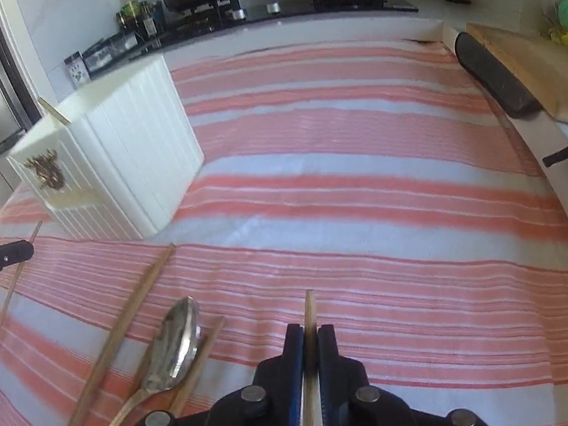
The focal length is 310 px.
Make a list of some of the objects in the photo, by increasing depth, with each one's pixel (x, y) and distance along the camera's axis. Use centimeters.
- white knife block: [129, 153]; 19.3 cm
- glass seasoning bottle: [146, 19]; 79.3 cm

